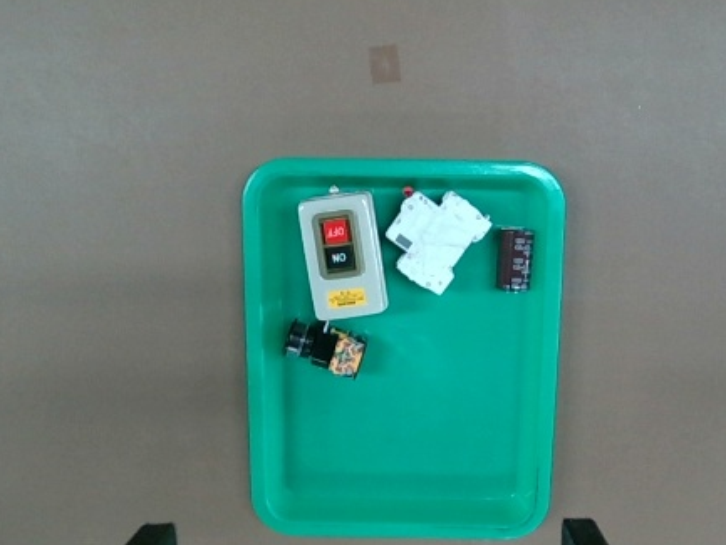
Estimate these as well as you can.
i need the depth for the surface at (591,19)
52.1 centimeters
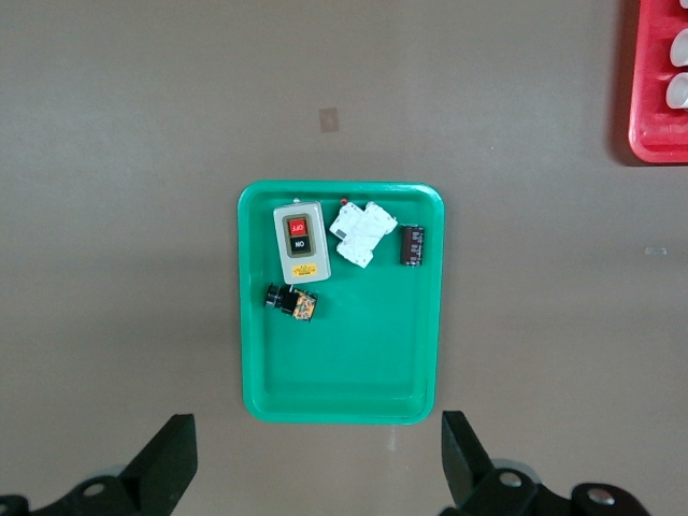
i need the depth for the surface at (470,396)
60.3 centimeters
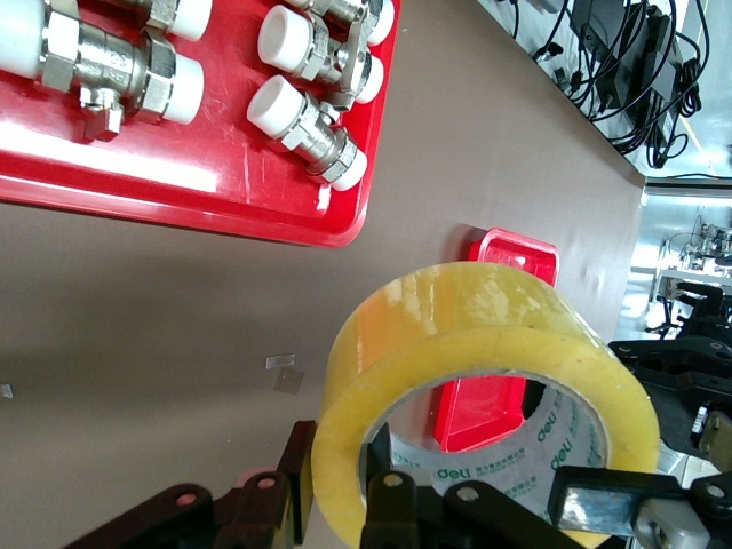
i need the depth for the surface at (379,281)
50.5 centimeters
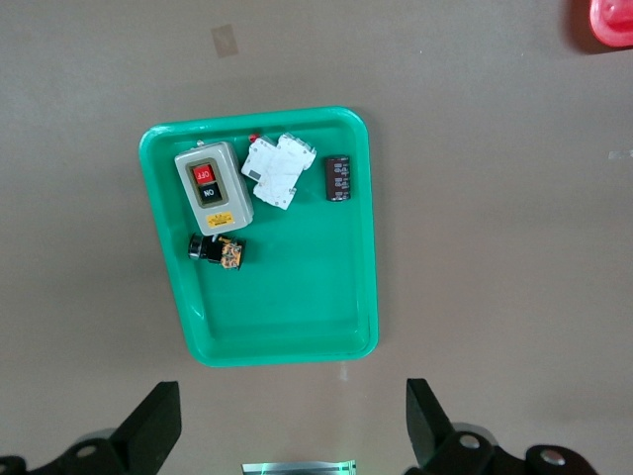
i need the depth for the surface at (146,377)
58.7 centimeters
